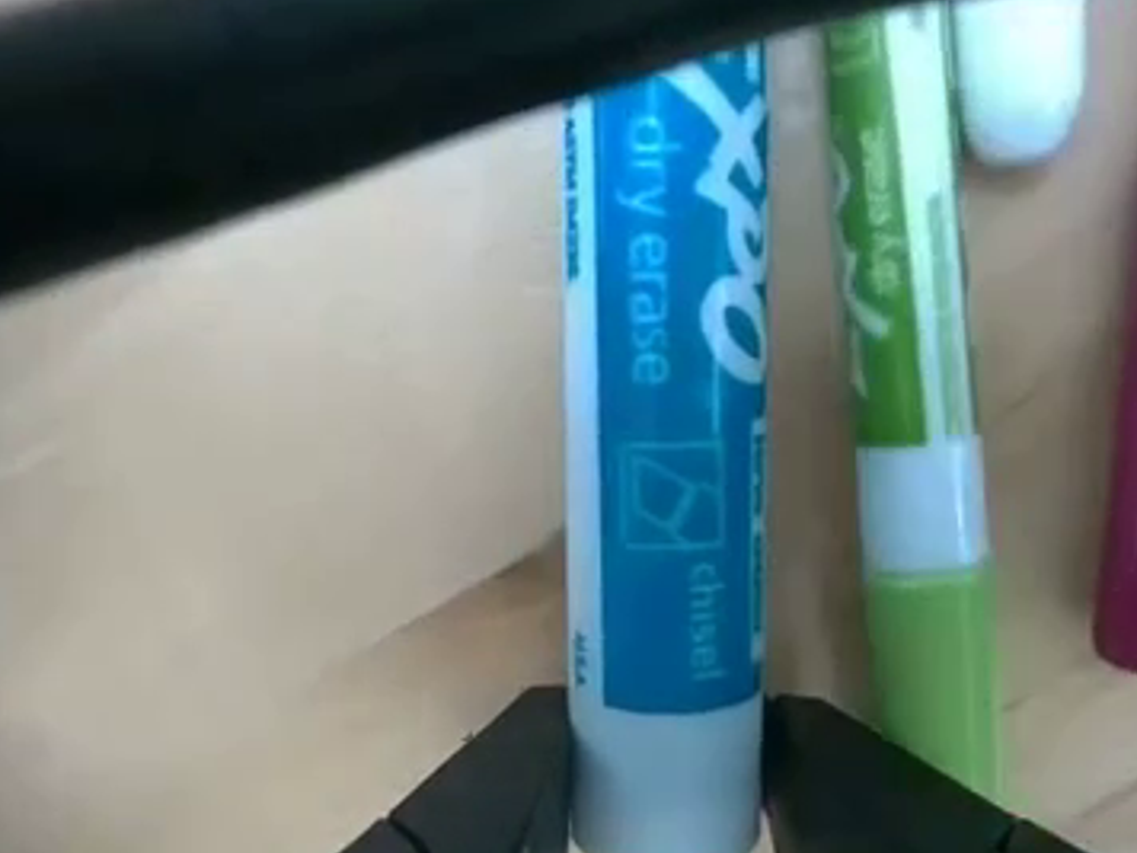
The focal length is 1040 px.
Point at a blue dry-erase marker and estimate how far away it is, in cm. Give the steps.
Location: (672, 132)
Edge pixels: (566, 460), (761, 460)
Apparent size = 761 − 566 = 195 px
Real size ≈ 1.6 cm
Distance from the camera = focal length × real size ÷ apparent size = 1040 × 1.6 ÷ 195 = 8.5 cm
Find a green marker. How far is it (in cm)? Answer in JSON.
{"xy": [889, 49], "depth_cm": 8.3}
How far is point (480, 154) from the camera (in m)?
0.097
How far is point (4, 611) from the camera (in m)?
0.117
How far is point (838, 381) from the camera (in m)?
0.098
